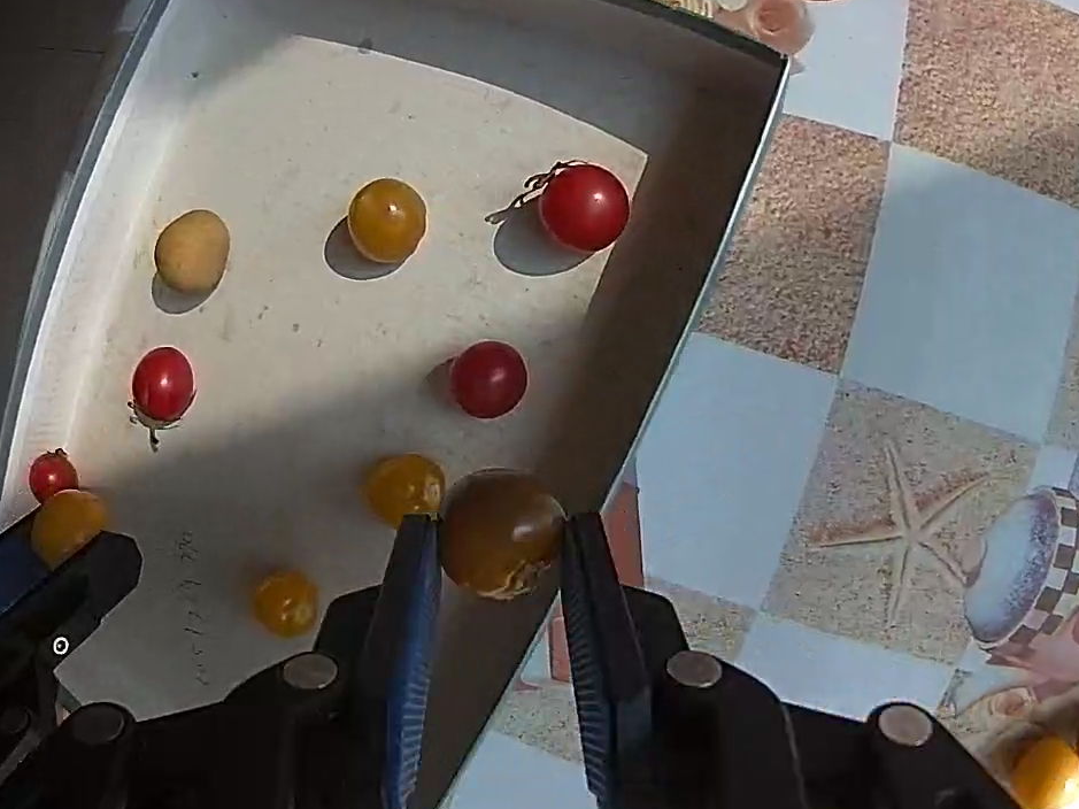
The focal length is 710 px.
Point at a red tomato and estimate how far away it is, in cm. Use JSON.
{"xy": [491, 370], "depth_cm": 18.0}
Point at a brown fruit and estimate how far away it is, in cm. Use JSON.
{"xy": [503, 526], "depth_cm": 11.4}
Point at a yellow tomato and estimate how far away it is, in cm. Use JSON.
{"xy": [69, 521], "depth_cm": 16.4}
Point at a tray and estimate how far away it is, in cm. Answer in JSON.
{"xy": [286, 70], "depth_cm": 22.6}
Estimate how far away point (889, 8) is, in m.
0.163
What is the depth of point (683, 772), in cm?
6.4
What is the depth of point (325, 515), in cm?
21.2
